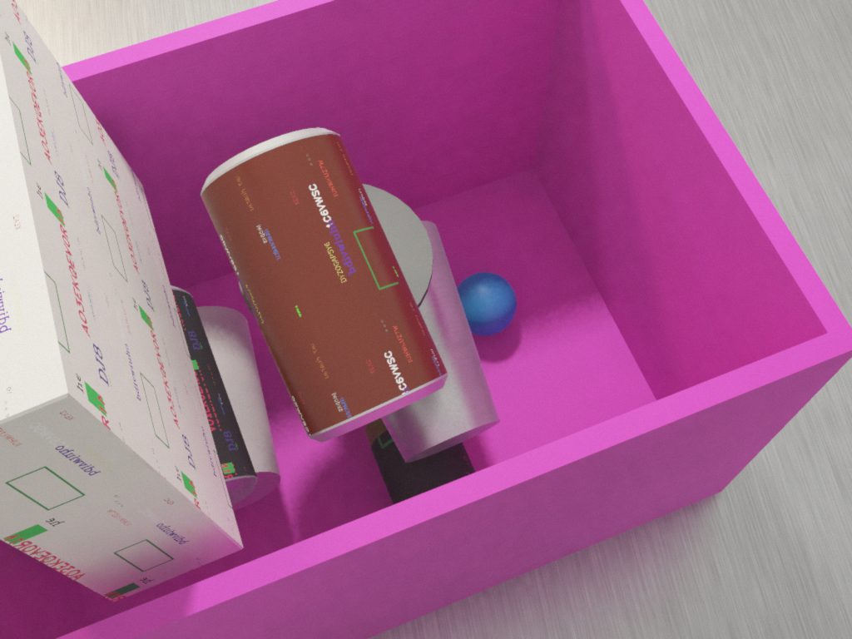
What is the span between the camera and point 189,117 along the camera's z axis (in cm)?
52.3

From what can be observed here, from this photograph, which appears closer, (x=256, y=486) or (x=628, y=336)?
(x=256, y=486)

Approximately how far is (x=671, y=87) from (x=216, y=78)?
22.0 centimetres

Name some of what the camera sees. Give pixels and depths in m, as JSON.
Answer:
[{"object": "ball", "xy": [487, 303], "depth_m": 0.621}]

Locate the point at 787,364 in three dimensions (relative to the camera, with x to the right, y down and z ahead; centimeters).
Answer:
(14.5, 1.8, 41.1)

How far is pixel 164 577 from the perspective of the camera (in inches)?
16.31

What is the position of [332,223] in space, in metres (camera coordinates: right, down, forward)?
(-0.038, -0.039, 0.416)

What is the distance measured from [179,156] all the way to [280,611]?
252 millimetres

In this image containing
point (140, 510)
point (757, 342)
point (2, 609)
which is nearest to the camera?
point (140, 510)

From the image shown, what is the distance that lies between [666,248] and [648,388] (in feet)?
0.418

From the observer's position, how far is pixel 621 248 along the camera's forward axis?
1.971 ft

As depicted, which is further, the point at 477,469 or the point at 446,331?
the point at 477,469

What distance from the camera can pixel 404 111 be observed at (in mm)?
591

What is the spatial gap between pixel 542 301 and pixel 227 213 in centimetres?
29.0

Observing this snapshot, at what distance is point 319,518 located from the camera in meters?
0.604

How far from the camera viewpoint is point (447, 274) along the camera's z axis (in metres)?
0.547

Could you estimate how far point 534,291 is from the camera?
0.667 meters

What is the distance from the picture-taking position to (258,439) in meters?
0.562
